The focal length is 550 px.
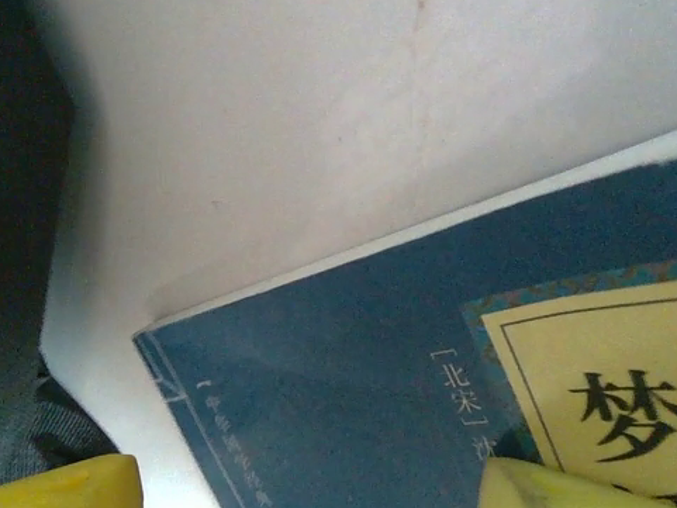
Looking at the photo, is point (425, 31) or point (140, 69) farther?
point (140, 69)

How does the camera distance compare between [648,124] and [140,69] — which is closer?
[648,124]

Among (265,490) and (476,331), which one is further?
(265,490)

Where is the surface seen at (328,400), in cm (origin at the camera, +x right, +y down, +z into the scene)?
(-0.2, 2.9, 10.8)

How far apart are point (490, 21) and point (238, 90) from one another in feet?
0.152

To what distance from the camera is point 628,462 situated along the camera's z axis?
0.080m

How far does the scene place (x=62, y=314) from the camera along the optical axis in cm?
15.9

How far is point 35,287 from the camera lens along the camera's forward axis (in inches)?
4.86

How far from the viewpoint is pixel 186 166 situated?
11.6cm

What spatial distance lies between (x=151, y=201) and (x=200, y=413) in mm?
51

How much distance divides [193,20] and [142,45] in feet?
0.049

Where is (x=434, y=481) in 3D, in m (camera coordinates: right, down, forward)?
(0.018, 0.042, 0.101)

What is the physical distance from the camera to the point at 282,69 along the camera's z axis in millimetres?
99

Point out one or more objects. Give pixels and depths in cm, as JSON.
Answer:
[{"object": "labelled book", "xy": [391, 413], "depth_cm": 10.1}]

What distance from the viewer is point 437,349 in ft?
0.301

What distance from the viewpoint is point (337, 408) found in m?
0.107

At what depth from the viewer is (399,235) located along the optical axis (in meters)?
0.095

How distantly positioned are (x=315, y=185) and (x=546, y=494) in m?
0.063
